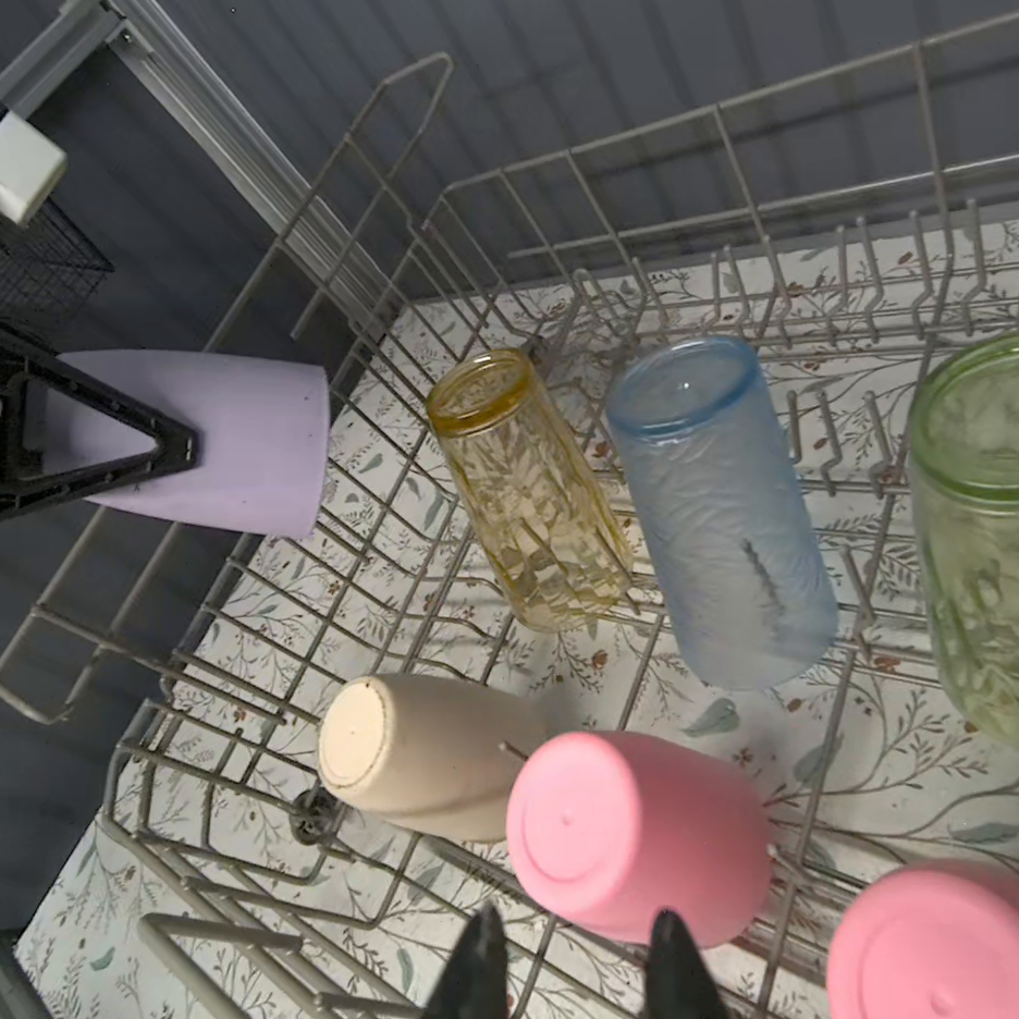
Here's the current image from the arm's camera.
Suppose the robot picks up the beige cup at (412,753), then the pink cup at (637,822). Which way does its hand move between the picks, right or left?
right
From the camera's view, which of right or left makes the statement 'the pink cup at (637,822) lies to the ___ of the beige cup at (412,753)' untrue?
left
